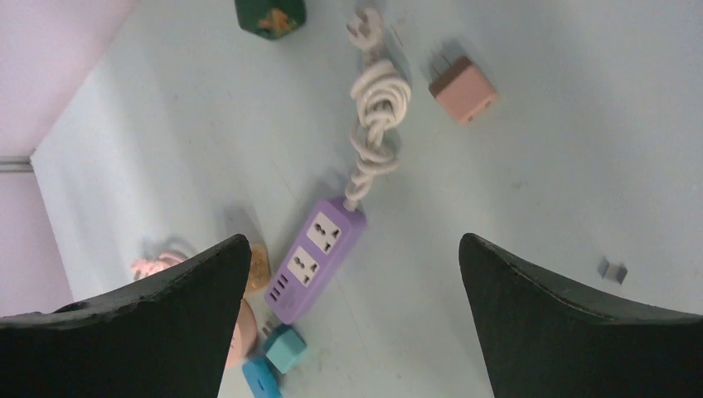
Is 'go right' good advice for getting the gripper to the pink round socket, judging by the camera view? Return JSON.
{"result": "no"}
If the robot was trying to centre the pink round socket, did its aim overshoot to the right? Return JSON.
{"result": "yes"}
